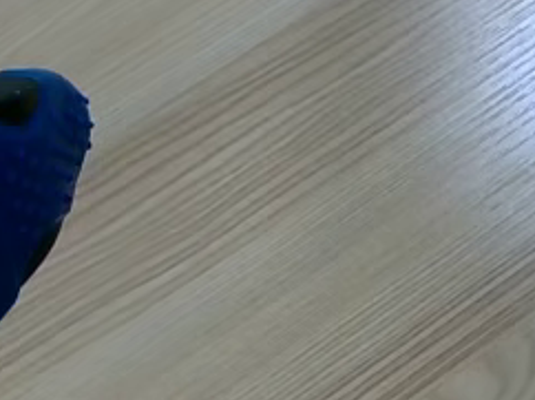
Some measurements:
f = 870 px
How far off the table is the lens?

About 11.8 inches

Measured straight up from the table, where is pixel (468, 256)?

About 0.0 inches

